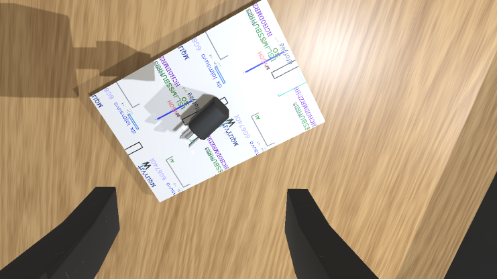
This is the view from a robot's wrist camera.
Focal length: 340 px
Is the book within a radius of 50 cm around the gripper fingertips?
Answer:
Yes.
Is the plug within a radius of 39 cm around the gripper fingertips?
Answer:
Yes.
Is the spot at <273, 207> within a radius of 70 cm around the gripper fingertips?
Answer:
Yes.
